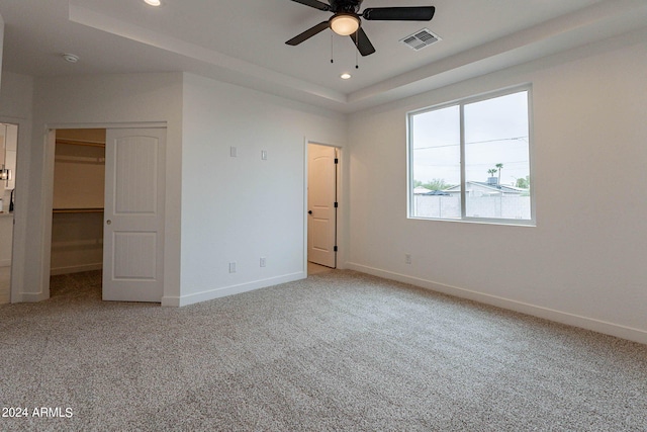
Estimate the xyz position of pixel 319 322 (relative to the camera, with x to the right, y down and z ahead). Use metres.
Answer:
(-0.04, 1.07, 2.94)

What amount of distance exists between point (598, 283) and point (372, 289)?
7.66ft

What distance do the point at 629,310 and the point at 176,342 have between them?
394cm

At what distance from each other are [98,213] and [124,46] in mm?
3534

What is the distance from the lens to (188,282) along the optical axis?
345 cm

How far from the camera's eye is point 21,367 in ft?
6.77

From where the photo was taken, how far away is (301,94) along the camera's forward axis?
4.20 metres

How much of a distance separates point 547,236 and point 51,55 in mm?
5386

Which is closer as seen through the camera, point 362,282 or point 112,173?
point 112,173

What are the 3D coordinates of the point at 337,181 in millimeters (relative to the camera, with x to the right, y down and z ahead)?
(248, -625, 5324)

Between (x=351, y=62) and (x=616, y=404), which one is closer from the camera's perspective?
(x=616, y=404)

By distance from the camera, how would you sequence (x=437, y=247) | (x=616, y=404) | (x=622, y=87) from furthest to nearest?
1. (x=437, y=247)
2. (x=622, y=87)
3. (x=616, y=404)

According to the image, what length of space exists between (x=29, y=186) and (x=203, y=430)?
371cm

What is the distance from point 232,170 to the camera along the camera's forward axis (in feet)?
12.5

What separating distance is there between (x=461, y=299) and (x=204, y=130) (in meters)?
3.79

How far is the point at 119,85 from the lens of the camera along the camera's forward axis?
3.41 m

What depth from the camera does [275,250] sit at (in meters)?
4.28

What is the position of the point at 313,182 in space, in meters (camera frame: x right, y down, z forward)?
(-0.19, -0.66, 5.81)

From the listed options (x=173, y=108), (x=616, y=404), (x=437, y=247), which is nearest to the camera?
(x=616, y=404)

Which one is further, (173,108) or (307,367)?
(173,108)

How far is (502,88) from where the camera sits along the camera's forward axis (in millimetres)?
3385

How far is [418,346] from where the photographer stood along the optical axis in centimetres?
245

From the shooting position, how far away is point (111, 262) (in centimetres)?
348
